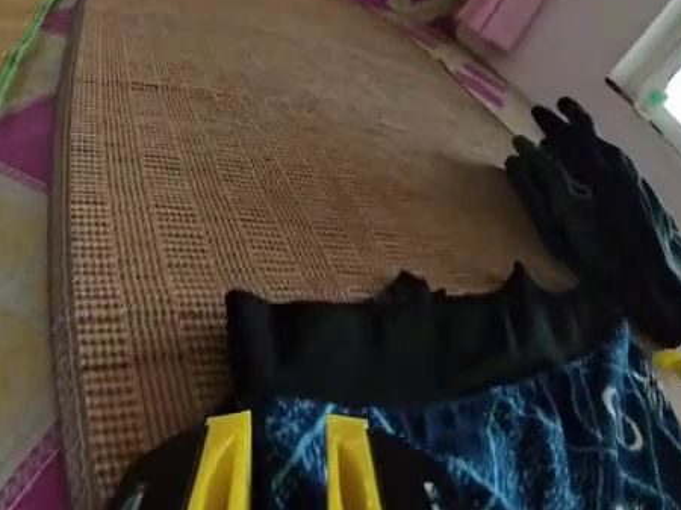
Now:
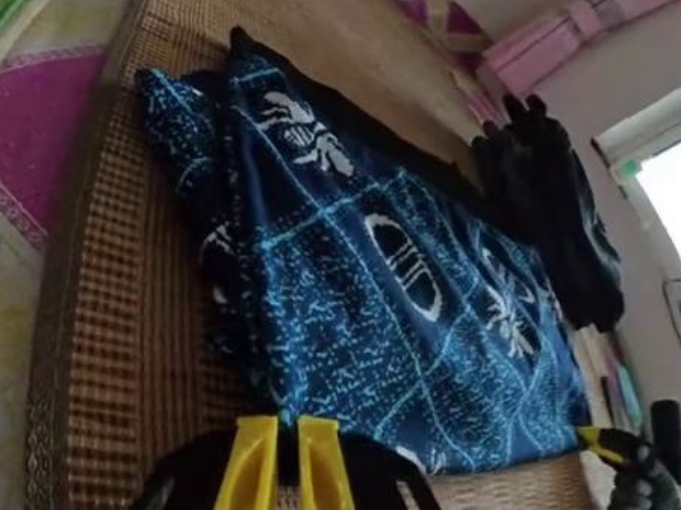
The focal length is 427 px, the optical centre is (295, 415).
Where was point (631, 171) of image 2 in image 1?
[658, 102]
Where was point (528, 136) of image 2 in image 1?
[584, 172]
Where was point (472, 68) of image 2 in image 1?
[452, 33]
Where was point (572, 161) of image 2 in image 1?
[642, 192]
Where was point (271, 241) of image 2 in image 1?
out of view
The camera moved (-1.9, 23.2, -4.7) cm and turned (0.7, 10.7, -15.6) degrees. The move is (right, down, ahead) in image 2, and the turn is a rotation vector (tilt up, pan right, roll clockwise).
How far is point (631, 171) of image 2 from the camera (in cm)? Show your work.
Same point in image 1: (658, 102)
Lens distortion: too large to triangulate
Depth by eye ≈ 114.8 cm
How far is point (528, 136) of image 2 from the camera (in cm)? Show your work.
Same point in image 1: (584, 172)
Lens distortion: too large to triangulate
Depth by eye ≈ 53.4 cm
